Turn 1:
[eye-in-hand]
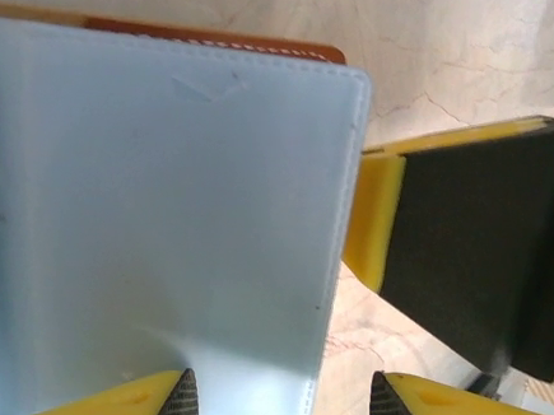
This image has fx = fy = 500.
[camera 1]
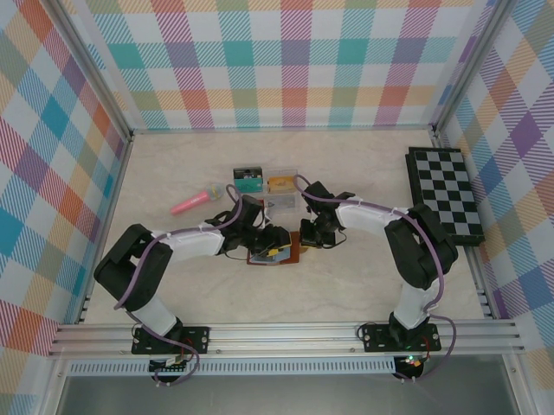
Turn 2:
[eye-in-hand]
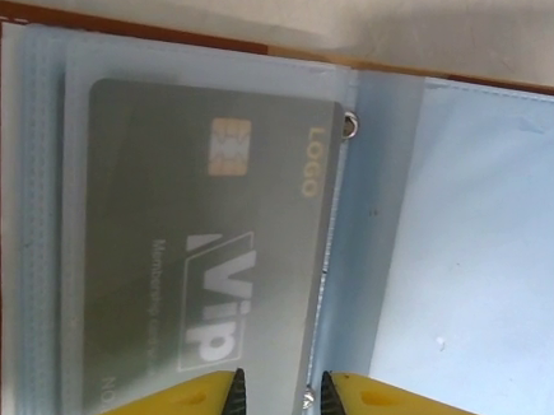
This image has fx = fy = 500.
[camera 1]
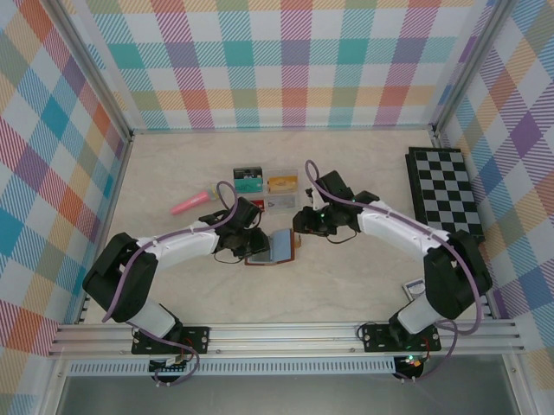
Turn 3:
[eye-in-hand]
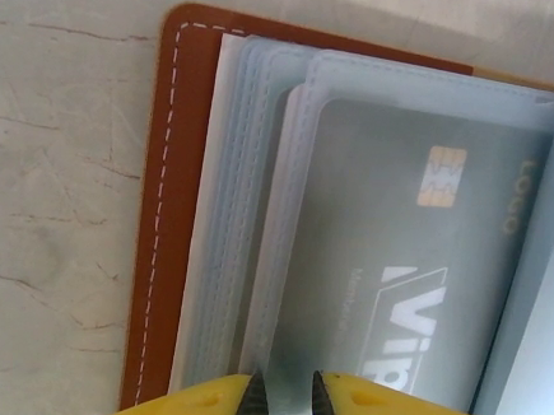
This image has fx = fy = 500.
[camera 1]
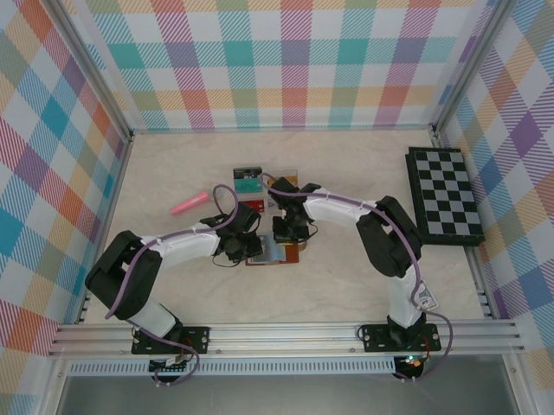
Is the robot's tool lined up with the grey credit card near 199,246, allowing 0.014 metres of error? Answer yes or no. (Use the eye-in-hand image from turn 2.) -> No
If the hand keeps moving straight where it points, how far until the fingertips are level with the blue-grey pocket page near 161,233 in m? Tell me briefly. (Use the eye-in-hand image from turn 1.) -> 0.006 metres or so.
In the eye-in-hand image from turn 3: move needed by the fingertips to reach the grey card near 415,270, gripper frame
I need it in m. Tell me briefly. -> 0.025 metres right, 0.020 metres up and 0.013 metres forward in the hand's frame.
